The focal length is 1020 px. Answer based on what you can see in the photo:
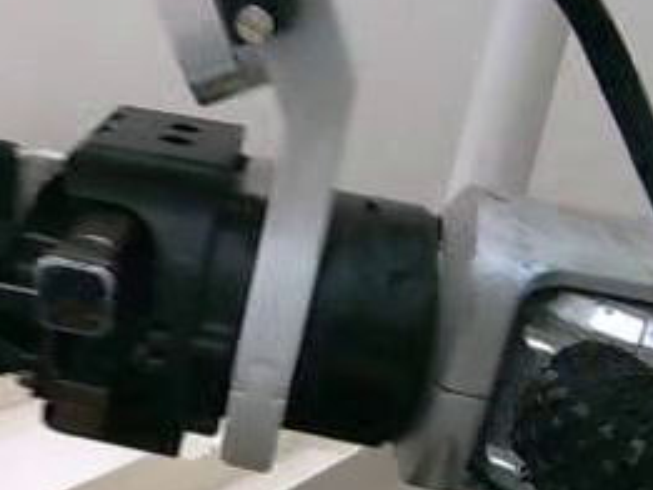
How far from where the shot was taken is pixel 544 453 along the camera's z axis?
0.102 metres

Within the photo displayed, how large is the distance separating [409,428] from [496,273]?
0.105 feet

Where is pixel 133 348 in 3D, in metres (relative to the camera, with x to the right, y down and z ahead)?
(-0.031, 0.016, 0.161)

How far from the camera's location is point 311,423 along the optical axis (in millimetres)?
179

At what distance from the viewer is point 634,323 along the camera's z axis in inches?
6.87

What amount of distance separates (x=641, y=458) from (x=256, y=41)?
8.8 centimetres

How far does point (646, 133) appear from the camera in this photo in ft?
0.540

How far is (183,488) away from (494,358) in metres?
0.196

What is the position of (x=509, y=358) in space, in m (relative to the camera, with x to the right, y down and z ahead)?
(0.029, 0.019, 0.173)

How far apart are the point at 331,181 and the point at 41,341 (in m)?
0.052

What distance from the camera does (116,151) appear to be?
170 millimetres

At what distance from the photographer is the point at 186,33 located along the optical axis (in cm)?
15.4

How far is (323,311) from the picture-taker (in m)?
0.170

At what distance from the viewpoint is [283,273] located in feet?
0.537

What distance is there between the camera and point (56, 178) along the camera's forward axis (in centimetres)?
16.8

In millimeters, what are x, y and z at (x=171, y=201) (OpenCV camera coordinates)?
(-25, -7, 166)
